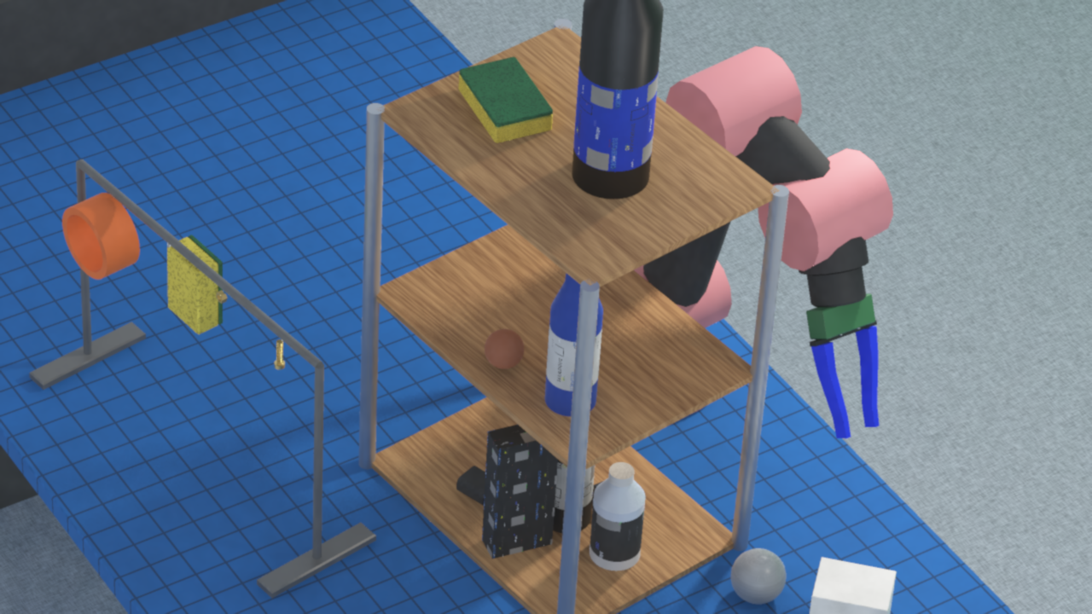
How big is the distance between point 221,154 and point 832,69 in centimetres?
178.3

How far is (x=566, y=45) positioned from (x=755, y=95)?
0.755 feet

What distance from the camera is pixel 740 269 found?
627.7 cm

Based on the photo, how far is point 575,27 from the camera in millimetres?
6754

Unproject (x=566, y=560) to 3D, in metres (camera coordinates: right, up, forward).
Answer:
(0.024, -0.294, 4.431)

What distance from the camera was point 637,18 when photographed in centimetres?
413.0

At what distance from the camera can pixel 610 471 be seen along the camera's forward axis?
4.551m

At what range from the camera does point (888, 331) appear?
6.177 m

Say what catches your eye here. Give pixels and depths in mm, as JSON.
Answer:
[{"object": "box", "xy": [518, 493], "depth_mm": 4565}]

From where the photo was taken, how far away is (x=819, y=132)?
656.1 centimetres

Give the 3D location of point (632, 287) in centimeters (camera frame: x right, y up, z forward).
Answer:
(10.4, 2.3, 459.3)

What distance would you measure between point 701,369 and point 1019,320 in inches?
71.79

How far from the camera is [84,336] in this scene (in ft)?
15.887

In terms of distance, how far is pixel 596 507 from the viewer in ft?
15.000

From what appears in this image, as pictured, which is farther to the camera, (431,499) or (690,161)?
(431,499)

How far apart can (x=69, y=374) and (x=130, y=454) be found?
0.534 feet

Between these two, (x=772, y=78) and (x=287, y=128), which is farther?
(x=287, y=128)

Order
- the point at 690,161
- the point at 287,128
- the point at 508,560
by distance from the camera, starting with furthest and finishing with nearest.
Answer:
1. the point at 287,128
2. the point at 508,560
3. the point at 690,161
